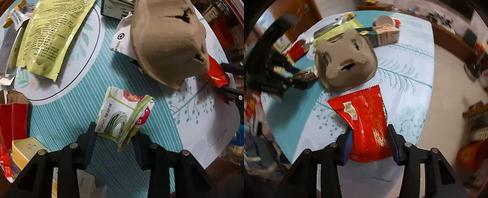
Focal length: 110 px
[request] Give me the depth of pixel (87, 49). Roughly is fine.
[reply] 120 mm
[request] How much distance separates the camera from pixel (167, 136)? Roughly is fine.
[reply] 153 mm
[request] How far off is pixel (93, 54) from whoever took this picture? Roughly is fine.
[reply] 122 mm
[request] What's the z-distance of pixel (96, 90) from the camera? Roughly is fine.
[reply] 129 mm
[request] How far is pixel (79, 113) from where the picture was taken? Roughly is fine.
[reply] 130 mm
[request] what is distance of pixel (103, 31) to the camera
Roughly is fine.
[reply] 120 mm
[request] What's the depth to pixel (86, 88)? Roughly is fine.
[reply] 128 mm
